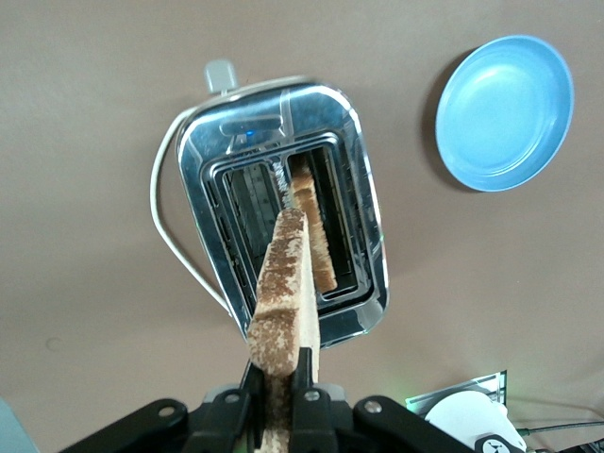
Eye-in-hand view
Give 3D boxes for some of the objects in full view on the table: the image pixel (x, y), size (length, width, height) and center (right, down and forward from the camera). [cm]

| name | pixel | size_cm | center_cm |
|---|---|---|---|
| blue plate | [503, 114] | [19.3, 19.2, 1.9] | [27.3, -14.7, 49.5] |

